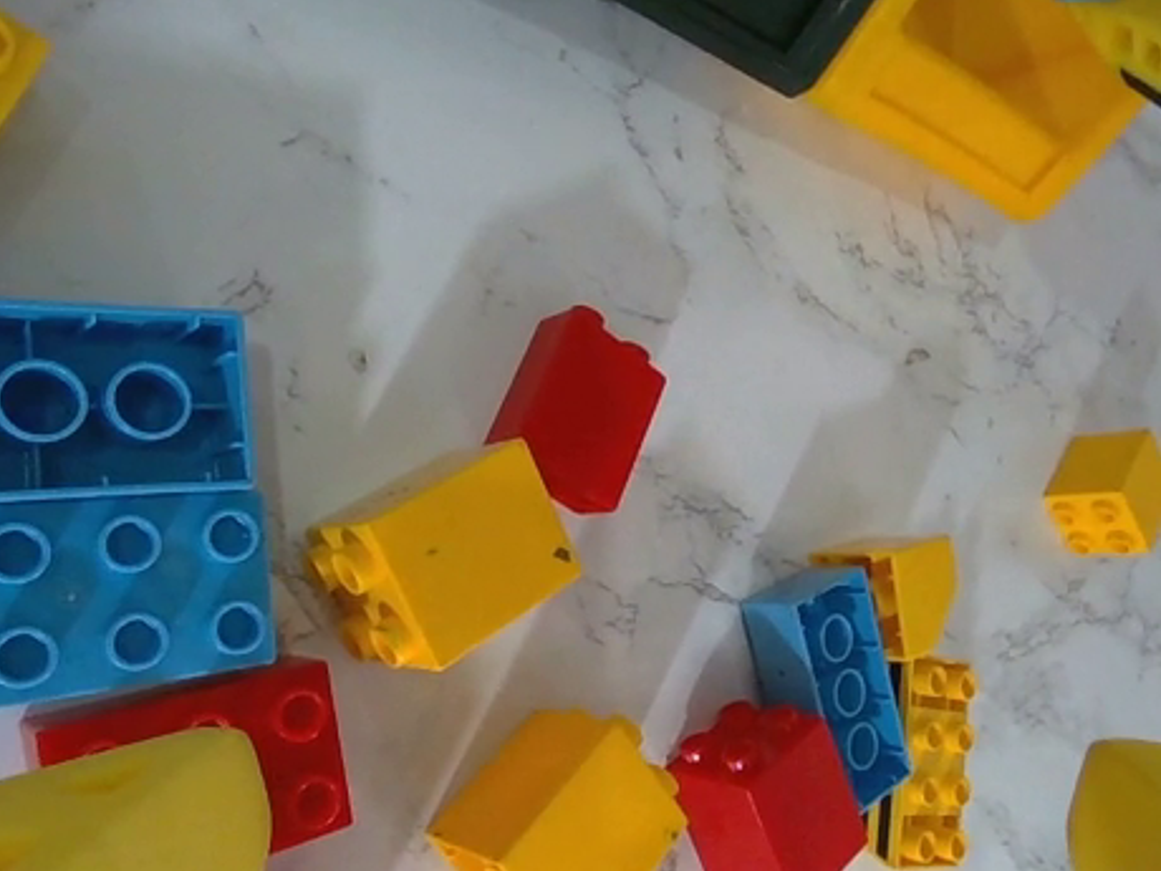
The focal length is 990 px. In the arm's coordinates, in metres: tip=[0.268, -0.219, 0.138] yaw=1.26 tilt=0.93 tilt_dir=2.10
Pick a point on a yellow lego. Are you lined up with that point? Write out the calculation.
Yellow lego: pixel (556, 834)
Where the gripper would land if it went straight down: (270, 697)
Offset right in the image ≈ 0.055 m
Offset up in the image ≈ -0.030 m
Image right, in the arm's axes = (cos(yaw), sin(yaw)) = (cos(1.26), sin(1.26)) = (0.306, 0.952)
Image up, in the arm's axes = (-sin(yaw), cos(yaw)) = (-0.952, 0.306)
Move = offset right × image right + offset up × image up = 0.055 × (0.306, 0.952) + (-0.030) × (-0.952, 0.306) = (0.045, 0.043) m
New position = tip + move = (0.268, -0.219) + (0.045, 0.043) = (0.313, -0.176) m
Length of the move = √(0.045² + 0.043²) = 0.062 m
Lined up (within 0.02 m)? 0.062 ≥ 0.02, so no
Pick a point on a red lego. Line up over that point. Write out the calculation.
Red lego: pixel (586, 392)
Where the gripper would land if it went straight down: (270, 697)
Offset right in the image ≈ 0.072 m
Offset up in the image ≈ 0.065 m
Image right, in the arm's axes = (cos(yaw), sin(yaw)) = (cos(1.26), sin(1.26)) = (0.306, 0.952)
Image up, in the arm's axes = (-sin(yaw), cos(yaw)) = (-0.952, 0.306)
Move = offset right × image right + offset up × image up = 0.072 × (0.306, 0.952) + 0.065 × (-0.952, 0.306) = (-0.040, 0.088) m
New position = tip + move = (0.268, -0.219) + (-0.040, 0.088) = (0.228, -0.131) m
Length of the move = √((-0.040)² + 0.088²) = 0.097 m
Already lined up (within 0.02 m)? 0.097 ≥ 0.02, so no
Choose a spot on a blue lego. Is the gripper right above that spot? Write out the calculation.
Blue lego: pixel (808, 627)
Where the gripper would land if it went straight down: (270, 697)
Offset right in the image ≈ 0.146 m
Offset up in the image ≈ 0.010 m
Image right, in the arm's axes = (cos(yaw), sin(yaw)) = (cos(1.26), sin(1.26)) = (0.306, 0.952)
Image up, in the arm's axes = (-sin(yaw), cos(yaw)) = (-0.952, 0.306)
Move = offset right × image right + offset up × image up = 0.146 × (0.306, 0.952) + 0.010 × (-0.952, 0.306) = (0.035, 0.142) m
New position = tip + move = (0.268, -0.219) + (0.035, 0.142) = (0.303, -0.077) m
Length of the move = √(0.035² + 0.142²) = 0.146 m
Lined up (within 0.02 m)? 0.146 ≥ 0.02, so no
